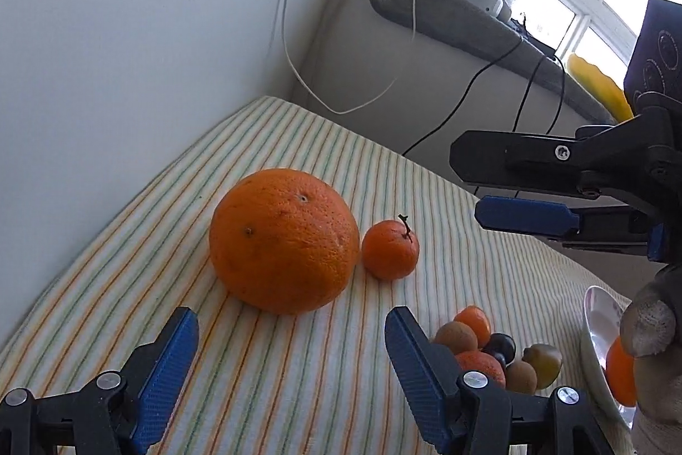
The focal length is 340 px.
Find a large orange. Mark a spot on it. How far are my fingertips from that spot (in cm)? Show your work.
Where the fingertips would meet: at (291, 312), depth ≈ 13.1 cm
Large orange: at (284, 238), depth ≈ 14.2 cm
Forward = object depth - fingertip depth = 14.2 - 13.1 = 1.1 cm
Right of the fingertips ≈ -0.3 cm
Down from the fingertips ≈ -2.8 cm
Straight-line distance = sqrt(forward^2 + right^2 + down^2) = sqrt(1.1^2 + (-0.3)^2 + (-2.8)^2) = 3.0 cm
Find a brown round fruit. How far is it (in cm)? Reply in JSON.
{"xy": [457, 336], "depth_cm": 17.2}
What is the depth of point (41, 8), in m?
0.07
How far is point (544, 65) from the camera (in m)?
0.35
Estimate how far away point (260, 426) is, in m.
0.12
